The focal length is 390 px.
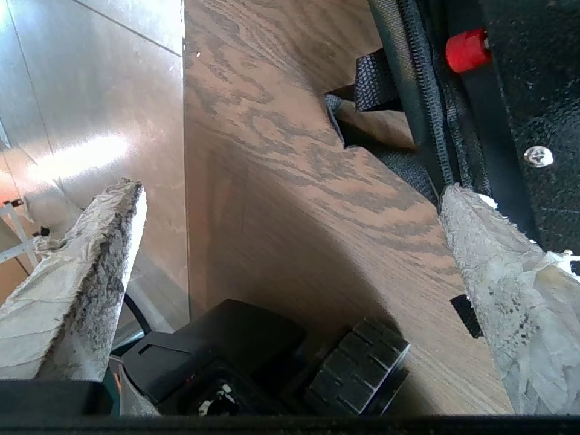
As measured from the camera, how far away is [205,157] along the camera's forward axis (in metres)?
0.556

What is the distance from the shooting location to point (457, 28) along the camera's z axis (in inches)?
6.55

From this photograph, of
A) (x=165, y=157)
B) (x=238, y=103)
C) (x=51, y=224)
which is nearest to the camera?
(x=238, y=103)

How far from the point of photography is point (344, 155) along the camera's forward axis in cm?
39.3

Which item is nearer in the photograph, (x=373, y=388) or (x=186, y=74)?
(x=373, y=388)

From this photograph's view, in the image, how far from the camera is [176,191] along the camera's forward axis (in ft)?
2.150

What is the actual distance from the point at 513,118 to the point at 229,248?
52.0cm

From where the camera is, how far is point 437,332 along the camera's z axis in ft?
1.370

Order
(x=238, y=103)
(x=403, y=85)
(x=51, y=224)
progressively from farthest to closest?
1. (x=51, y=224)
2. (x=238, y=103)
3. (x=403, y=85)

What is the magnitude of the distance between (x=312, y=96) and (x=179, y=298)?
0.654 meters

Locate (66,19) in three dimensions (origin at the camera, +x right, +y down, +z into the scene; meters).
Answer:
(-0.389, -0.345, 0.644)

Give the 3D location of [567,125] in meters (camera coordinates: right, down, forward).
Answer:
(0.094, -0.031, 0.139)

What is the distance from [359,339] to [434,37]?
29.9cm

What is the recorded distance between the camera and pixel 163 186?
680mm

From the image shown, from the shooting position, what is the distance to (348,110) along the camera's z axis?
1.199ft

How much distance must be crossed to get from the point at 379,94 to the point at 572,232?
104 millimetres

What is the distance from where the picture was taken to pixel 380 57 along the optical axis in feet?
0.644

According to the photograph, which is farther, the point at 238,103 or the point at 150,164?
the point at 150,164

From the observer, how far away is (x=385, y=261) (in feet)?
1.379

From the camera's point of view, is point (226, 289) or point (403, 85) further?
point (226, 289)

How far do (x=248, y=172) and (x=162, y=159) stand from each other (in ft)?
0.682

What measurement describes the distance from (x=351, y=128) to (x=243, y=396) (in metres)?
0.267

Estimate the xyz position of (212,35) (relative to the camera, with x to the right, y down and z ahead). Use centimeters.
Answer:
(-8.9, -20.7, 43.9)
